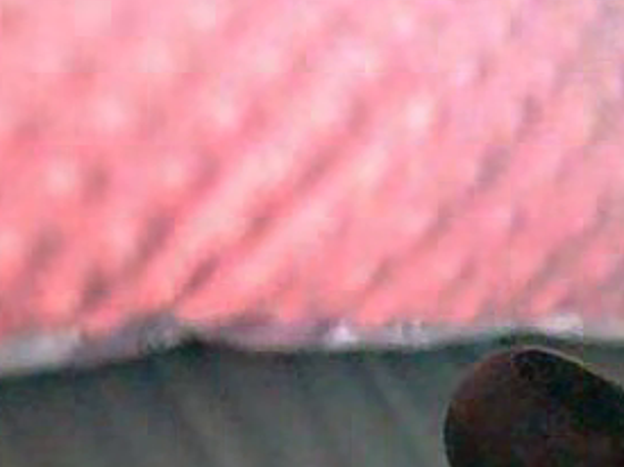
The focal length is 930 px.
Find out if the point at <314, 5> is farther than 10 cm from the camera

yes

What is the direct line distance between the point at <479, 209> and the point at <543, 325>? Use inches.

About 2.4 in.

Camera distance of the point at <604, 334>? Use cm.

Close to 31.8 cm.

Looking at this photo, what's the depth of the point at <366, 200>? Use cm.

About 23.9 cm.

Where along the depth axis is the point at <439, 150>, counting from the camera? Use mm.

Close to 247 mm.

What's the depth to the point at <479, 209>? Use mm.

Roughly 254 mm from the viewpoint.

